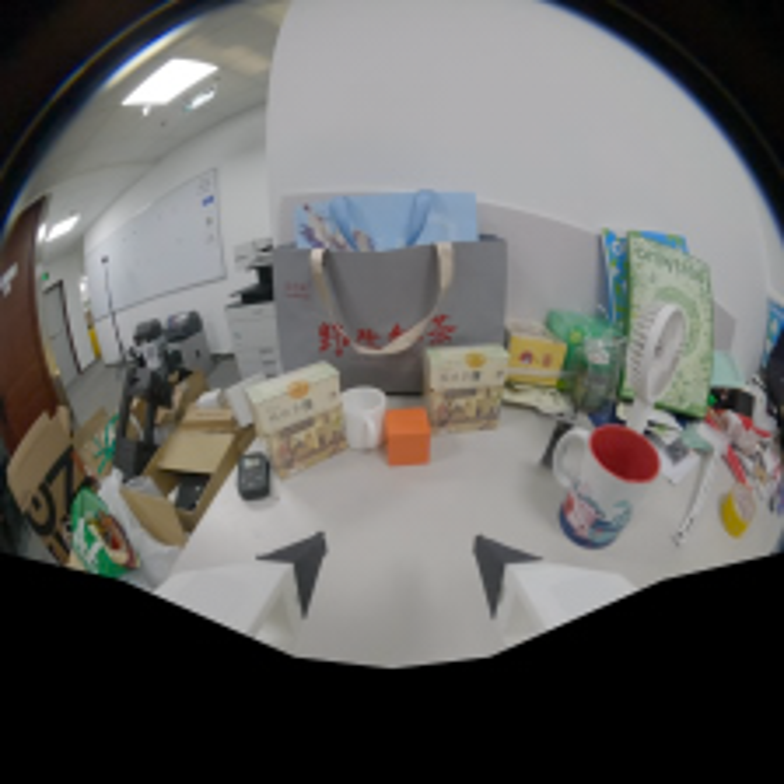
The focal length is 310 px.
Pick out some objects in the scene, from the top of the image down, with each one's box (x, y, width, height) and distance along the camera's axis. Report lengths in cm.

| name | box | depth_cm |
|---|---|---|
| light blue gift bag | [294, 189, 186, 63] | 39.5 |
| gray paper shopping bag | [273, 234, 235, 158] | 37.3 |
| yellow box | [508, 326, 59, 62] | 42.6 |
| clear glass cup | [574, 336, 52, 77] | 36.7 |
| beige printed box | [424, 343, 84, 91] | 36.1 |
| beige printed box | [245, 364, 101, 116] | 31.7 |
| white mug | [343, 388, 42, 64] | 41.4 |
| brown cardboard box | [178, 406, 60, 28] | 137.6 |
| orange cube | [385, 410, 45, 56] | 33.5 |
| white mug | [553, 424, 109, 126] | 24.2 |
| brown cardboard box | [122, 427, 134, 119] | 126.2 |
| black car key | [238, 452, 32, 48] | 32.5 |

